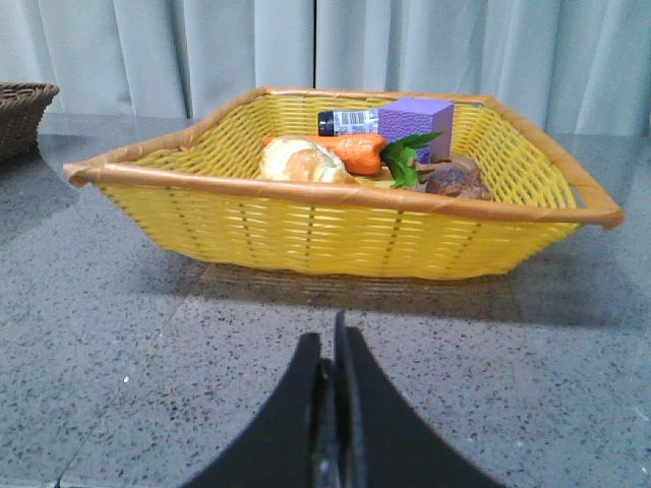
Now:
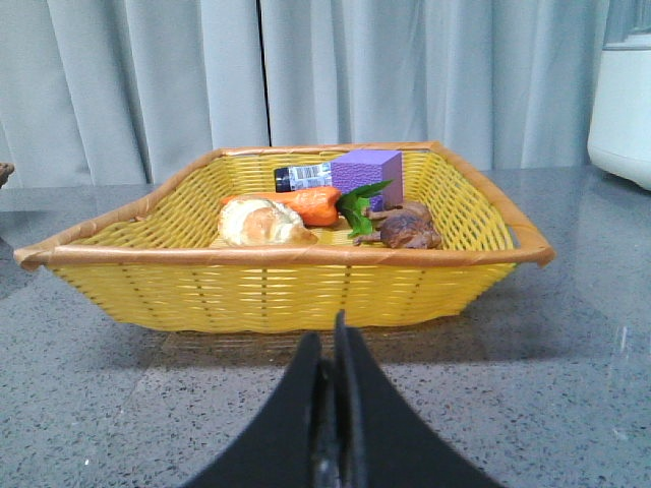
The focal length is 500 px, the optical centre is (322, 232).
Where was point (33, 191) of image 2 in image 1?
[74, 117]
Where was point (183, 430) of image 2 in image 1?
[221, 358]
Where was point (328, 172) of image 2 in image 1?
[374, 119]
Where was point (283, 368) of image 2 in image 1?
[320, 311]
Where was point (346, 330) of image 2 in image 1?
on the gripper
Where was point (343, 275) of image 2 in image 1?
[393, 220]
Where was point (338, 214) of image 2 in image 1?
[381, 163]
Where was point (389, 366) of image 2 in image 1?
[429, 319]
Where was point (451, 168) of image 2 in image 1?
[506, 124]
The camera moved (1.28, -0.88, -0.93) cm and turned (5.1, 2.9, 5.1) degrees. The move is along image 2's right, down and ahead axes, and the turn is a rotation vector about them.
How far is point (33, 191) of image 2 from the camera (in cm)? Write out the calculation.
Same point in image 1: (74, 117)
Lens distortion: small
With the camera's turn undone = (74, 117) rotated by (-5.1, -2.9, -5.1) degrees = (38, 184)
Disparity in y = 184 - 191 = -7 px, too small to triangulate
Estimated depth ≈ 77.5 cm
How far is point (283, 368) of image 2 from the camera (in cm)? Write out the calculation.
Same point in image 1: (320, 311)
Lens distortion: small
With the camera's turn undone = (320, 311) rotated by (-5.1, -2.9, -5.1) degrees = (304, 358)
Disparity in x = 304 - 283 = 21 px
Pixels from centre = 304 - 322 = -18 px
Depth = (focal length · move right - pixels from centre · move ahead) / disparity = (500 · 1.28 - (-18) · (-0.93)) / 21 = (640 - 16.74) / 21 = 623.26 / 21 = 29.7 cm
